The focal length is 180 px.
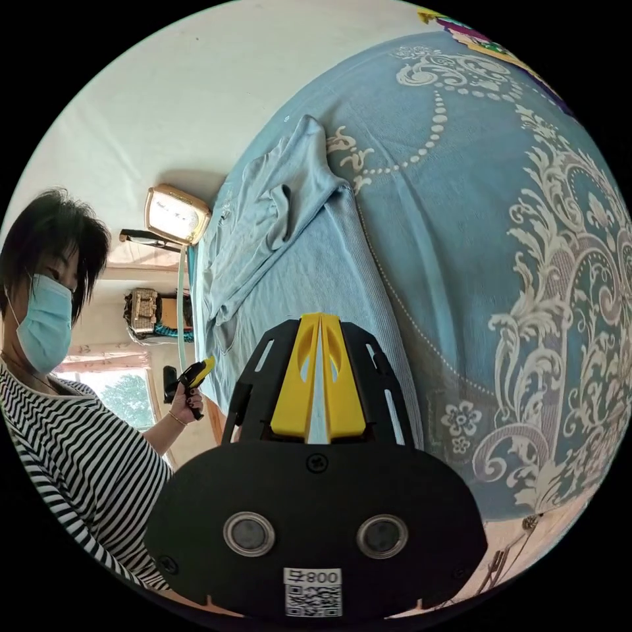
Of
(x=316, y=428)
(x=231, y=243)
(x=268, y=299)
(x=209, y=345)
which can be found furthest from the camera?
(x=209, y=345)

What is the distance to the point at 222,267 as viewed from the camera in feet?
1.65

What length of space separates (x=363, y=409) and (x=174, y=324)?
2.68 m

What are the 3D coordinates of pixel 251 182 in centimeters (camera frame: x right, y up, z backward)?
(-19.0, 38.9, -41.3)

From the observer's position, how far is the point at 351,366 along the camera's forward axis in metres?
0.08

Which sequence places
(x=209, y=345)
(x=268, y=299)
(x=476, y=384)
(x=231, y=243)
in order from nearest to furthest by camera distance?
(x=476, y=384), (x=268, y=299), (x=231, y=243), (x=209, y=345)

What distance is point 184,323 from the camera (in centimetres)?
206.7

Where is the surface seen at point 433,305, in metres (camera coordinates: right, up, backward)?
(0.110, 0.015, -0.157)

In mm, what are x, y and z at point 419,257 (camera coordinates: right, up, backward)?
(102, 64, -164)

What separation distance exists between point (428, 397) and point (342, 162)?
0.34 m

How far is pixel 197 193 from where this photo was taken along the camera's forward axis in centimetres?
65.4

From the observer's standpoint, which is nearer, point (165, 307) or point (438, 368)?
point (438, 368)

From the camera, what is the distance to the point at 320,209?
0.25 metres

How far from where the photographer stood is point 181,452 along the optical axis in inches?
83.14

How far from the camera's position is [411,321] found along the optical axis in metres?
0.17

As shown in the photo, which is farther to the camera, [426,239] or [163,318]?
[163,318]

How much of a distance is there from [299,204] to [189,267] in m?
1.02

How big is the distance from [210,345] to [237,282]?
0.36 metres

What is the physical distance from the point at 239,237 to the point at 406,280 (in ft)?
1.41

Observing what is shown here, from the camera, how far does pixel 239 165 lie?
1.704 ft

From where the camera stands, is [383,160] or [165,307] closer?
[383,160]

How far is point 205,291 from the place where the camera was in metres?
0.64
